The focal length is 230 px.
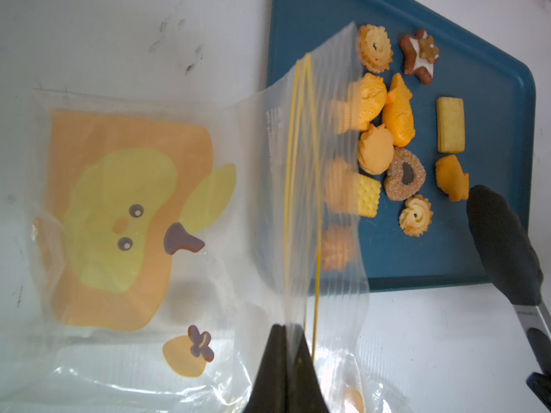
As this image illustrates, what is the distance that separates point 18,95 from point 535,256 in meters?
0.398

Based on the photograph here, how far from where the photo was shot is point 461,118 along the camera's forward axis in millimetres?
242

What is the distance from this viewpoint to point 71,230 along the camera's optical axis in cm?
14.5

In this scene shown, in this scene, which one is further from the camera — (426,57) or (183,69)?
(426,57)

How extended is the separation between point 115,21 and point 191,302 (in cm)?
18.2

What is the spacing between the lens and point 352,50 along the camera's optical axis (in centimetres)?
20.3

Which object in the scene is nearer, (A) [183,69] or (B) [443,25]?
(A) [183,69]

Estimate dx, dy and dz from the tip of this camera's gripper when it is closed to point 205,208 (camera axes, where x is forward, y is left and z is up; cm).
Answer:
(7.4, 5.5, 4.9)

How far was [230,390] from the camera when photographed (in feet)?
0.593

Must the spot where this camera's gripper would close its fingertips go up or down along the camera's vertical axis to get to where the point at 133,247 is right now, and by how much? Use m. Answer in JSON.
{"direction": "up", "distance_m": 0.025}

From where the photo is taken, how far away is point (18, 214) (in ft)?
0.462

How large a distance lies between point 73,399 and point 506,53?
521 millimetres

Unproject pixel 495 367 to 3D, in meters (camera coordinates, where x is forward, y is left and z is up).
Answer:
(0.297, -0.298, -0.204)

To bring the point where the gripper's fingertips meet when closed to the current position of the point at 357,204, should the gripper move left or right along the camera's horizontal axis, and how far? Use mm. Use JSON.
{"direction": "right", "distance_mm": 70}

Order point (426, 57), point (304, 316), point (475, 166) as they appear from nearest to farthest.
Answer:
point (304, 316) < point (426, 57) < point (475, 166)

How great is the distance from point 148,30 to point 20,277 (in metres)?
0.164

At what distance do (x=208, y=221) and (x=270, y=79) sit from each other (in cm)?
11.3

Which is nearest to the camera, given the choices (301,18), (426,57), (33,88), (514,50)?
(33,88)

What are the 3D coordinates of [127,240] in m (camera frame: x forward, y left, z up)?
(0.154, 0.095, -0.021)

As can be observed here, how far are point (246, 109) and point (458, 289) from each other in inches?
12.15

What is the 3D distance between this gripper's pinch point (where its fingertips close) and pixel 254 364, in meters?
0.116

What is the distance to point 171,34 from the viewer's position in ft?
0.536

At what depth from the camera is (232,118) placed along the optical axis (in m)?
0.175

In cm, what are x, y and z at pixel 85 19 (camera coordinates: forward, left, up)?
(14.9, 11.7, 10.9)

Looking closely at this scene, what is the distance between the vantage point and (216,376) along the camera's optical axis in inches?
6.99

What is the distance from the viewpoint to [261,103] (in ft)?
0.596

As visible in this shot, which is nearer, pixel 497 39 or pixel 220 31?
pixel 220 31
